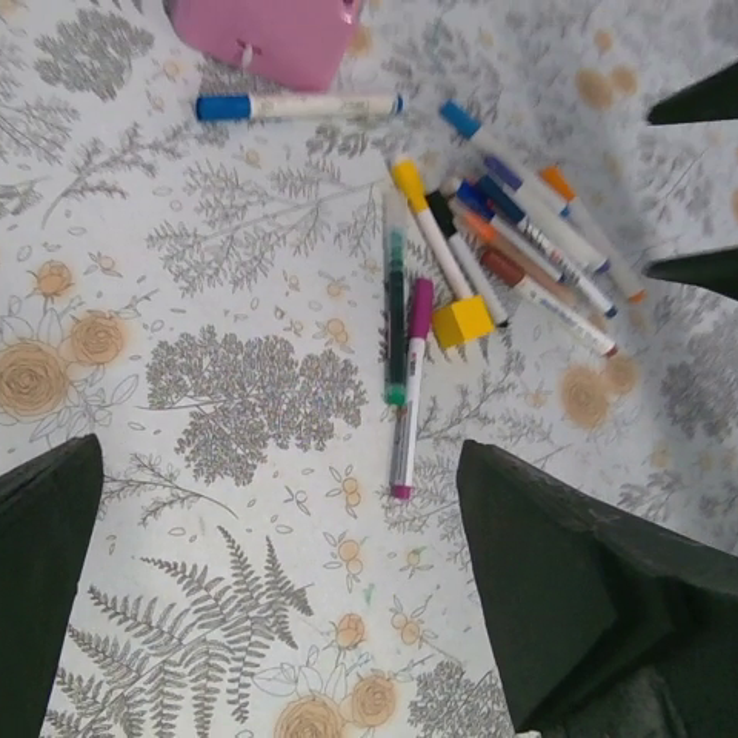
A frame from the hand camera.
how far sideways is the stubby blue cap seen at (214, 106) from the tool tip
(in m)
left 0.042 meters
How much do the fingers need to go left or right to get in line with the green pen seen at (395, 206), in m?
right 0.073 meters
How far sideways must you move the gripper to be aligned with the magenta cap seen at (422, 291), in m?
right 0.088 meters
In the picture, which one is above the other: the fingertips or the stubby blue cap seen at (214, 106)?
the stubby blue cap seen at (214, 106)
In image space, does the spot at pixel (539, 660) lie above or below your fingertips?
below
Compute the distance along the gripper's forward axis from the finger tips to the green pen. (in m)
approx. 0.286 meters
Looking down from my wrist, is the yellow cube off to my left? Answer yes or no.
no
